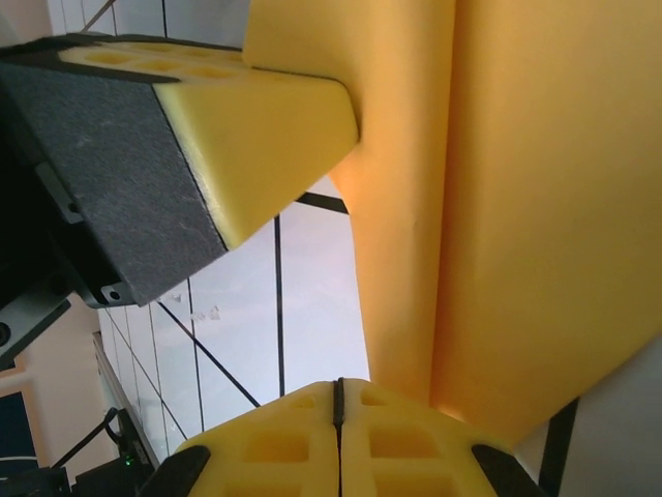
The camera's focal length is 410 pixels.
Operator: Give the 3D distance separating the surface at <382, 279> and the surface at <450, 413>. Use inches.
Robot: 1.4 inches
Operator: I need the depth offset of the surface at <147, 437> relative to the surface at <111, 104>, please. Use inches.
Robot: 14.4 inches
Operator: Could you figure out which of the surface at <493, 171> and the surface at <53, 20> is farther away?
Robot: the surface at <53, 20>
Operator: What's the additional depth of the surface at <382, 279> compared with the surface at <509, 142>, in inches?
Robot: 0.9 inches
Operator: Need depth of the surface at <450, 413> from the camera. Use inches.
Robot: 3.7 inches
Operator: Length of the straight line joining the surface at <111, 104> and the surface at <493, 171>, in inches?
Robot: 2.8 inches
